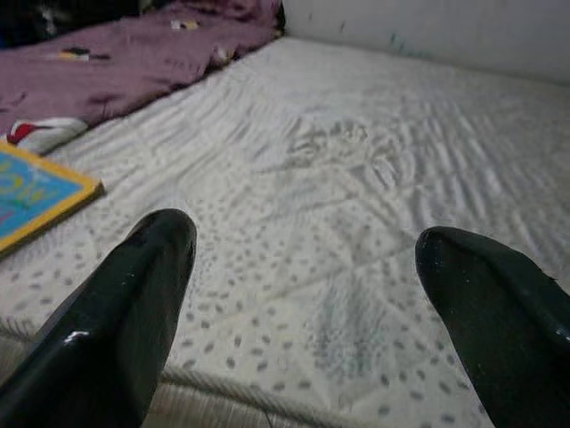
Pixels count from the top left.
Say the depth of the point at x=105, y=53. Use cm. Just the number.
81.4

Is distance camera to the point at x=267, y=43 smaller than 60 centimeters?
No.

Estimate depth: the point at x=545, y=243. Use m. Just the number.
0.418

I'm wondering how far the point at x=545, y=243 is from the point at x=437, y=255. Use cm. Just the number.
42.0

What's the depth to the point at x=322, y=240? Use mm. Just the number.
374

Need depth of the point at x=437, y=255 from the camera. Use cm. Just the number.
9.2

